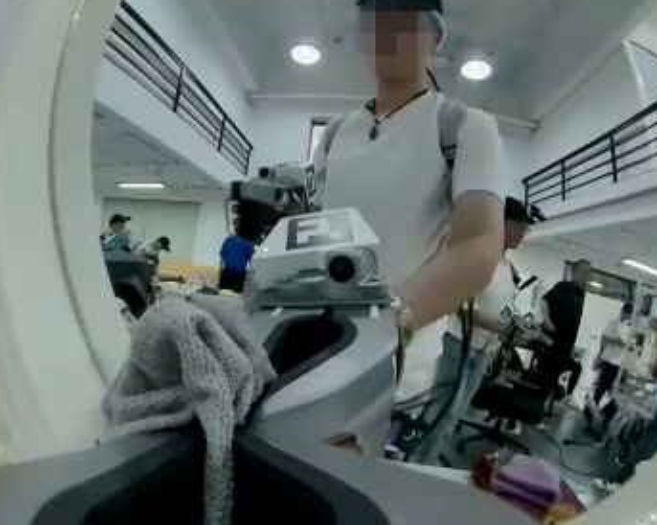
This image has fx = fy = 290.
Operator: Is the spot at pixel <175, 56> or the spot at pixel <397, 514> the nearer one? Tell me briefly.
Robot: the spot at pixel <397, 514>
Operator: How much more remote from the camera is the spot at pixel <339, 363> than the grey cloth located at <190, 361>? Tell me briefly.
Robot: It's 1.6 inches deeper.
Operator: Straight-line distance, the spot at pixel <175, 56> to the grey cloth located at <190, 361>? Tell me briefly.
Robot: Best guess: 177.5 inches.
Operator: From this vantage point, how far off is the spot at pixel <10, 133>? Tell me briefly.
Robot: Estimated at 3.4 inches.
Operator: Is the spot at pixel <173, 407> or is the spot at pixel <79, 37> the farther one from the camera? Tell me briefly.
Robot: The spot at pixel <79, 37> is further.
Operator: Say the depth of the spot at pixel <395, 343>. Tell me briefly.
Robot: 5.7 inches.
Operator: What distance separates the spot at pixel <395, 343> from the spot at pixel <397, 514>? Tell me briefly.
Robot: They're about 3.6 inches apart.
